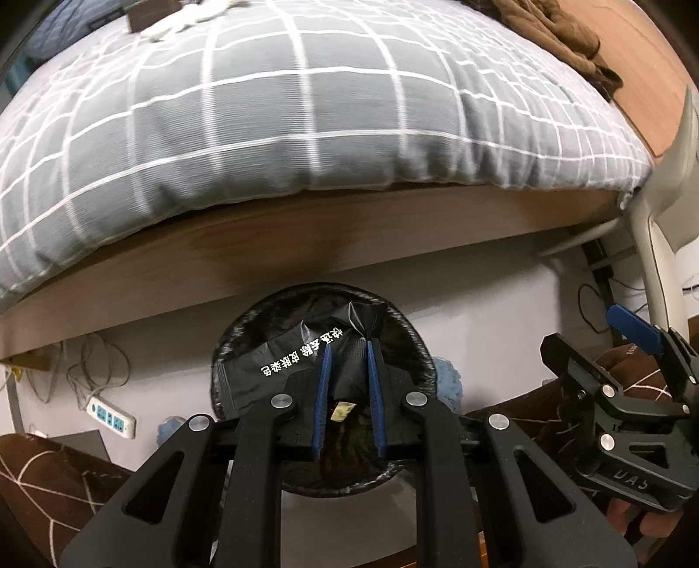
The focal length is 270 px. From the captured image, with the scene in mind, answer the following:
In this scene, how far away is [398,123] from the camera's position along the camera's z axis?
0.406ft

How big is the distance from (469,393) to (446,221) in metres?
0.494

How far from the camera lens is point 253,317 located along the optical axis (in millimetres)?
314

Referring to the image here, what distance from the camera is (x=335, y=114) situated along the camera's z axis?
11.5 centimetres

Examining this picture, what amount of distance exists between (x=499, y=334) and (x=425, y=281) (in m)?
0.265

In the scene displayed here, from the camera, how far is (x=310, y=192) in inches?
7.24

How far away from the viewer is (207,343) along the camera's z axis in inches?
20.85

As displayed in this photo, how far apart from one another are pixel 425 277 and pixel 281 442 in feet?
2.081

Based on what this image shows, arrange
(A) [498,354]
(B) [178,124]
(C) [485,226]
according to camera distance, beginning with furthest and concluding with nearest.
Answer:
(A) [498,354] → (C) [485,226] → (B) [178,124]

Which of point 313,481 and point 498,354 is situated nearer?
point 313,481

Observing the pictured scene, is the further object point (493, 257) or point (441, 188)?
point (493, 257)

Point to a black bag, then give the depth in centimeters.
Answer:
[302,350], 12.1 centimeters

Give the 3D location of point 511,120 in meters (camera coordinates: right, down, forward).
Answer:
(0.126, -0.127, 0.147)

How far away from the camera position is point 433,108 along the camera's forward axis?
0.126 metres

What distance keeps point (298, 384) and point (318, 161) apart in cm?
10.5

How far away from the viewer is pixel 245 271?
26.6cm

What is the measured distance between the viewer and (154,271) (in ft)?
0.649

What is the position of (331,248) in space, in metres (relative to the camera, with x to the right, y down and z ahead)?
(-0.016, -0.040, 0.276)
